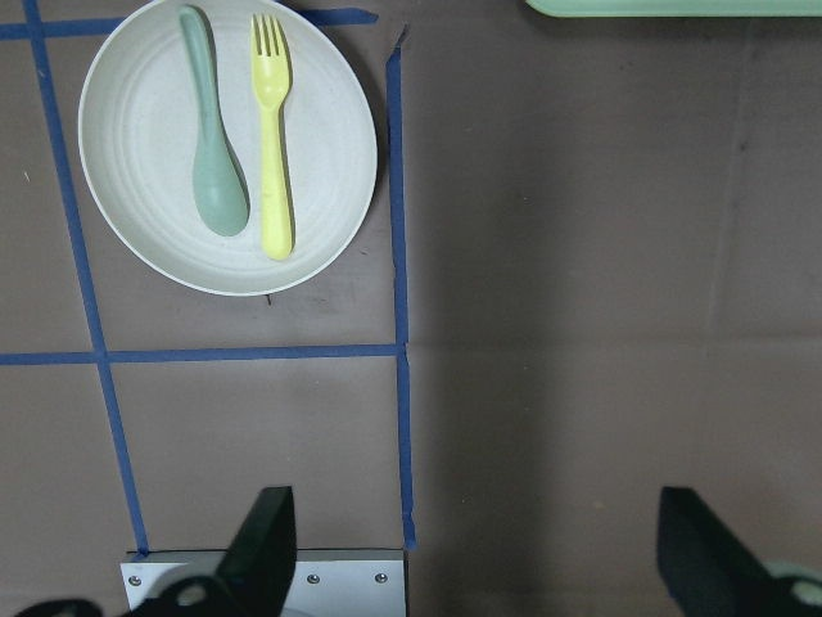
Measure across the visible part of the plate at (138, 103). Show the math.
Real size ≈ 20.4 cm
Edge pixels: (80, 147), (375, 147)
Apparent size = 375 − 80 = 295 px
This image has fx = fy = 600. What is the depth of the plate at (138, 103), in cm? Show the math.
Depth = focal length × real size ÷ apparent size = 600 × 20.4 ÷ 295 = 41.5 cm
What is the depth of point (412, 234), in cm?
45.1
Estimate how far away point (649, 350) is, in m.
0.477
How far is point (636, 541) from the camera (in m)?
0.535
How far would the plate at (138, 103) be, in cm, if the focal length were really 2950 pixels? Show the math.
Depth = focal length × real size ÷ apparent size = 2950 × 20.4 ÷ 295 = 204.0 cm
